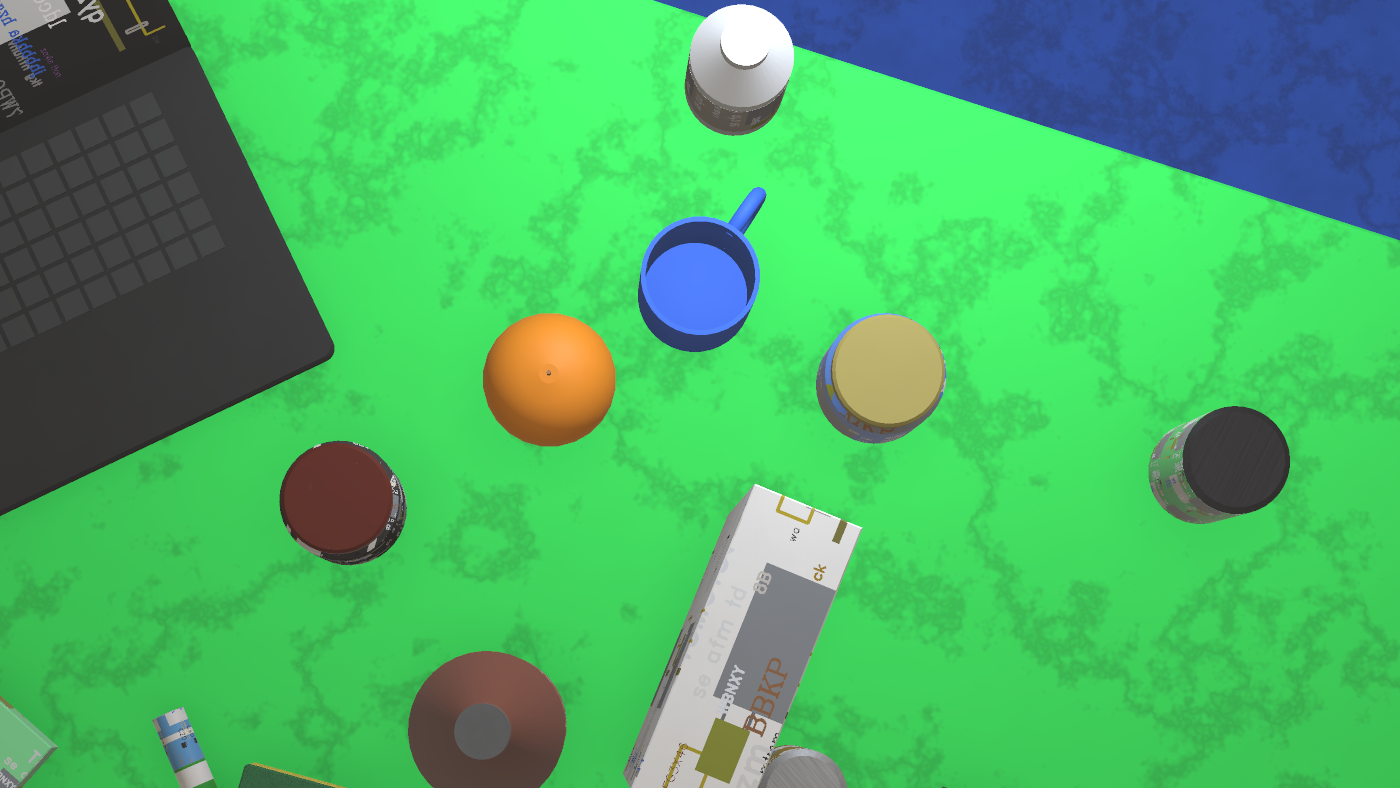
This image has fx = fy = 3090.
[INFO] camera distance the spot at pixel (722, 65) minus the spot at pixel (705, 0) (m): -1.01
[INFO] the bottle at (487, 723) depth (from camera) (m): 1.66
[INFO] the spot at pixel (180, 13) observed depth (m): 2.00
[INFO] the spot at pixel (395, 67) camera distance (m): 2.00
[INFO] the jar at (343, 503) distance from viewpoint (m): 1.86
